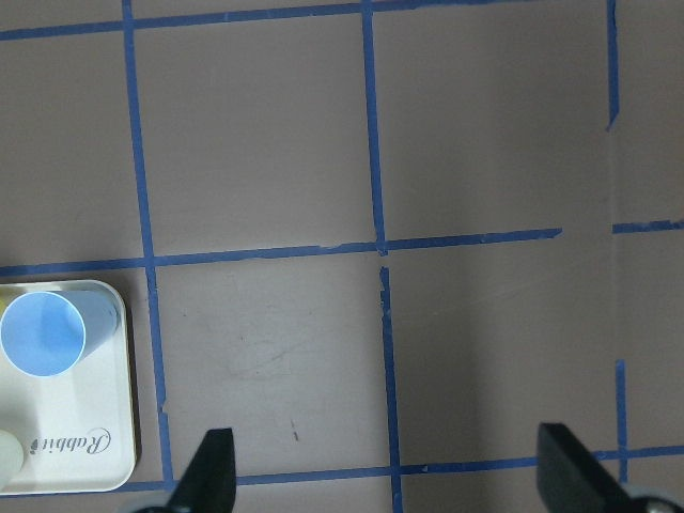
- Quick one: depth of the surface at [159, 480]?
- 52.8 cm
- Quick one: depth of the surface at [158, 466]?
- 52.7 cm
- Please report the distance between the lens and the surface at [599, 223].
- 50.8 cm
